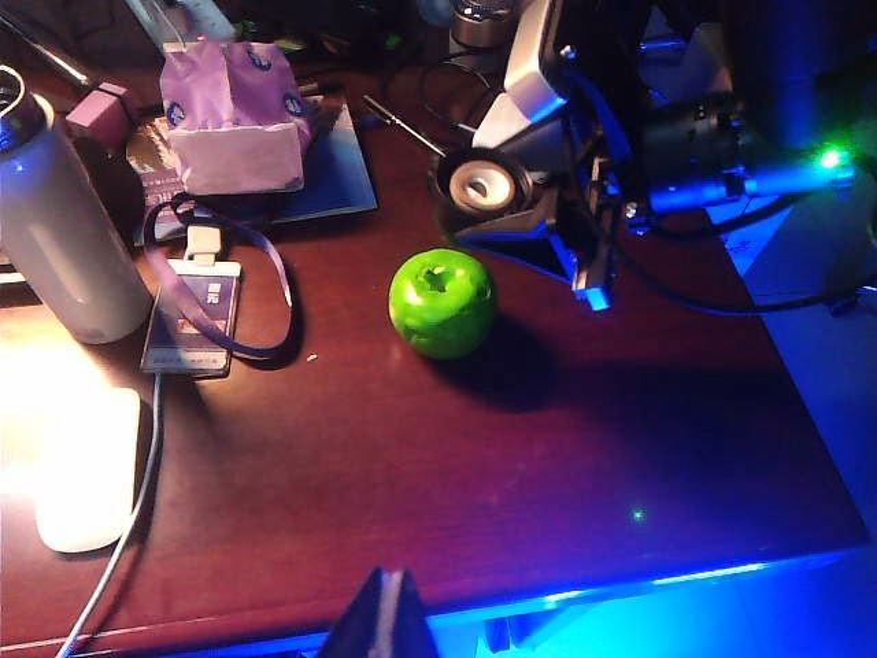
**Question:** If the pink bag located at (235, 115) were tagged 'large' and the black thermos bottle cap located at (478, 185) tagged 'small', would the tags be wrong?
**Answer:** no

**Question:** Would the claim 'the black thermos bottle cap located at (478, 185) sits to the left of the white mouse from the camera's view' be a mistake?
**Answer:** yes

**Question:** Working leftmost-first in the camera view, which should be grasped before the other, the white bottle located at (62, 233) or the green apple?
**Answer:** the white bottle

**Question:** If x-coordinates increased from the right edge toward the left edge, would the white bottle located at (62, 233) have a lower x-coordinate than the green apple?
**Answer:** no

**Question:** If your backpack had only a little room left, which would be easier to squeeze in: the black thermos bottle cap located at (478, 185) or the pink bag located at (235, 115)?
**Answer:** the black thermos bottle cap

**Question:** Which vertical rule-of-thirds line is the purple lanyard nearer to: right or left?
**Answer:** left

